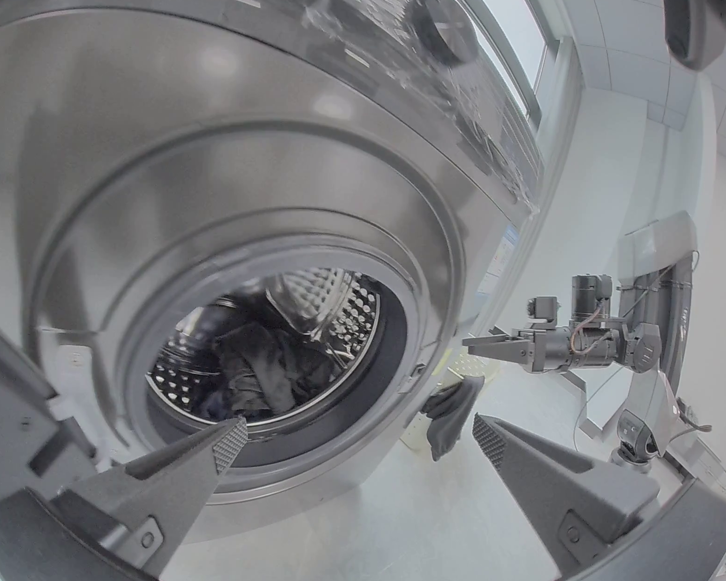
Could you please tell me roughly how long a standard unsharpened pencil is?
A standard unsharpened pencil is about 19 centimetres long.

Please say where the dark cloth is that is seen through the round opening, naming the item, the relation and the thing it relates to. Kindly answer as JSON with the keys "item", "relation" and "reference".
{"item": "dark cloth", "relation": "in", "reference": "washing machine drum"}

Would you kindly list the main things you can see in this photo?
I can see a washing machine, dark fabric, a yellowish basket, a robot arm, gripper fingers, and a window.

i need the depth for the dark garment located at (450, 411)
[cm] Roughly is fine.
60

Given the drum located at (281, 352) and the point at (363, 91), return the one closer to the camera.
point at (363, 91)

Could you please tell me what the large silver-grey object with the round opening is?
It is a front-loading washing machine.

